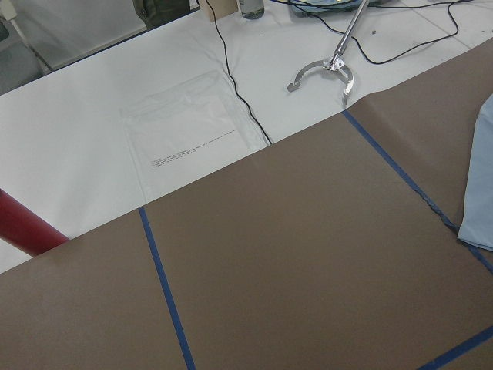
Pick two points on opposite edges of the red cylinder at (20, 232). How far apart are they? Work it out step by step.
Physical size ≈ 6.0 cm
Edges: (12, 244), (34, 214)
Apparent size = √((34 - 12)² + (244 - 214)²) = 37 px
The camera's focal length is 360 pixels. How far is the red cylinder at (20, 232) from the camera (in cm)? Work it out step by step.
Distance from the camera = focal length × physical size / apparent size = 360 × 6.0 / 37 = 58.4 cm
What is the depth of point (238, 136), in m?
0.805
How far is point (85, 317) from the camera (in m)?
0.522
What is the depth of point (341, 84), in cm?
84.0
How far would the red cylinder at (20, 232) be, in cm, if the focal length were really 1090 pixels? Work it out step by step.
Distance from the camera = focal length × physical size / apparent size = 1090 × 6.0 / 37 = 176.8 cm
